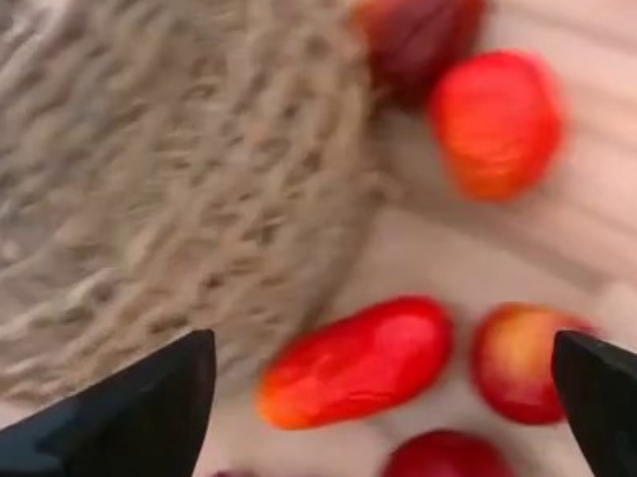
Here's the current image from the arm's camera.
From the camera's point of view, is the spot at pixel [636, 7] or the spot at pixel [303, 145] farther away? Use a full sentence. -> Of the pair the spot at pixel [303, 145] and the spot at pixel [636, 7], the one farther out is the spot at pixel [636, 7].
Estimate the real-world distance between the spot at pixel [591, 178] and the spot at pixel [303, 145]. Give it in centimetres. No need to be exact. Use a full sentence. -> The actual distance between the spot at pixel [591, 178] and the spot at pixel [303, 145] is close to 16 centimetres.
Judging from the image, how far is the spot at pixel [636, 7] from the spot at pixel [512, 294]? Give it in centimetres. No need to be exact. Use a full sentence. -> The distance of the spot at pixel [636, 7] from the spot at pixel [512, 294] is about 17 centimetres.
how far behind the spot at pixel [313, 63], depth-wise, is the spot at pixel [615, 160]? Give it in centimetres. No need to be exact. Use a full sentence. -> Relative to the spot at pixel [313, 63], the spot at pixel [615, 160] is further back by 4 centimetres.
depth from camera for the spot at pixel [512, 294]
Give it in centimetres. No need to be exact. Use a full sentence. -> The distance from the camera to the spot at pixel [512, 294] comes out to 29 centimetres.
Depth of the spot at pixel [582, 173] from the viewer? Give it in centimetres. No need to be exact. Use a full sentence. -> From the viewpoint of this photo, the spot at pixel [582, 173] is 28 centimetres away.
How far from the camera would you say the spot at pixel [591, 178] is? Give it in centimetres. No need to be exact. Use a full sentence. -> The range from the camera to the spot at pixel [591, 178] is 28 centimetres.
